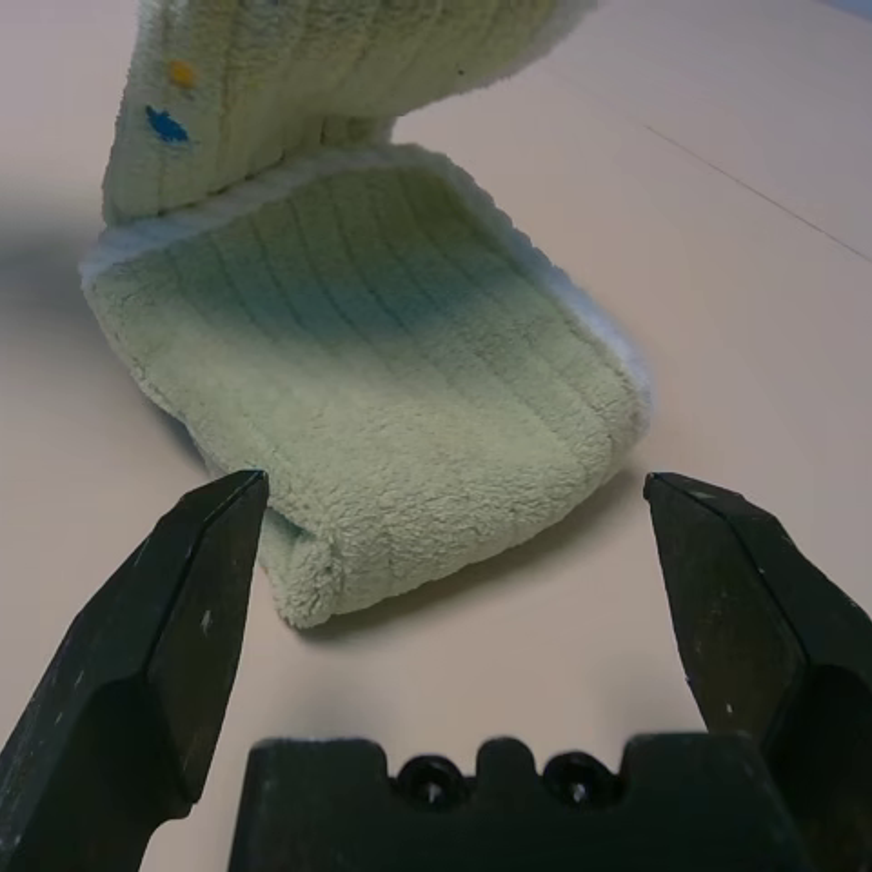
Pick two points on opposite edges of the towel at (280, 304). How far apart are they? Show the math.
Real size ≈ 13.6 cm
Edges: (105, 332), (549, 263)
Apparent size = sqrt((549 - 105)^2 + (332 - 263)^2) = 449 px
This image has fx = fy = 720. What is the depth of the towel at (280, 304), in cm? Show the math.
Distance from the camera = focal length * real size / apparent size = 720 * 13.6 / 449 = 21.8 cm
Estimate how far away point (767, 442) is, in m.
0.26
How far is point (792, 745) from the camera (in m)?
0.08
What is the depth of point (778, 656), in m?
0.08
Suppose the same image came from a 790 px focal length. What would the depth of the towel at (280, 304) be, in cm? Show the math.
Distance from the camera = focal length * real size / apparent size = 790 * 13.6 / 449 = 23.9 cm
